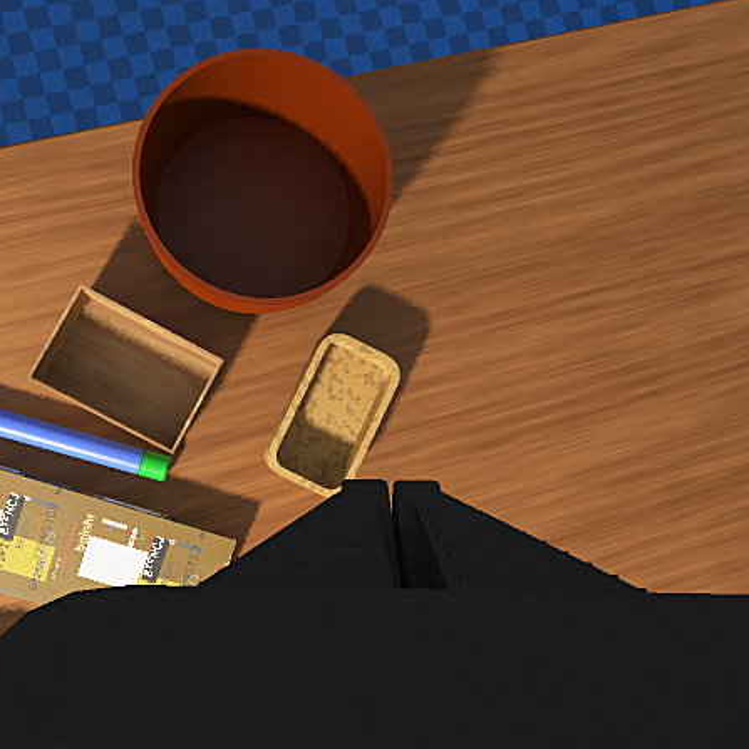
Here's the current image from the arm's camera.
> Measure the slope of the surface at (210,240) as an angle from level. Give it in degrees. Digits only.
0
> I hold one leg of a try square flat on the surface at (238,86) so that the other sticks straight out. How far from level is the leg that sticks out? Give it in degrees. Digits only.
3
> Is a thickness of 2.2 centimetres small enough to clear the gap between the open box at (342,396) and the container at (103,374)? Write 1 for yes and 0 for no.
1
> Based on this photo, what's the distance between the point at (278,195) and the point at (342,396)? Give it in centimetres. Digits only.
11.0
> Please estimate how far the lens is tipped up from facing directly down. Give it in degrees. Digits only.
12
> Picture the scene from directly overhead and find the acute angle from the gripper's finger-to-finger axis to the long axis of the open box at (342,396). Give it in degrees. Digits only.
65
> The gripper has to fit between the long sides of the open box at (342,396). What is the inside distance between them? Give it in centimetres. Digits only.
3.7
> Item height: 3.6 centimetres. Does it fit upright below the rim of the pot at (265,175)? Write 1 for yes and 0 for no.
1
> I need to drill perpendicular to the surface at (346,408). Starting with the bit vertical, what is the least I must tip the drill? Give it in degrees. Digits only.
0
